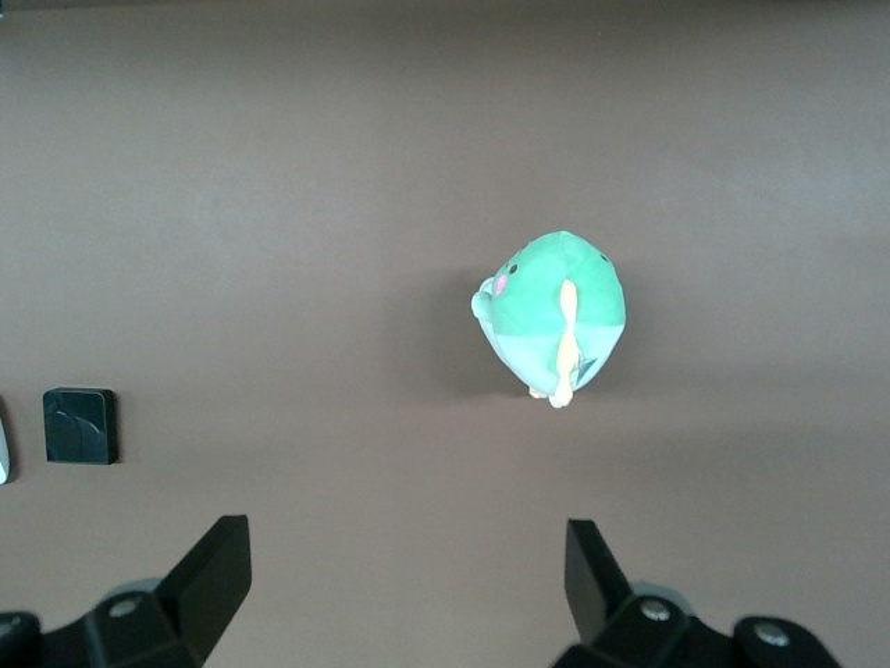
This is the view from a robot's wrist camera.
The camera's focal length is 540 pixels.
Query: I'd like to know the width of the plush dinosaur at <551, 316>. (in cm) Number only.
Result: 11.3
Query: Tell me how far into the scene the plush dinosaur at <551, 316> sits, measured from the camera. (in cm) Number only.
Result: 38.7
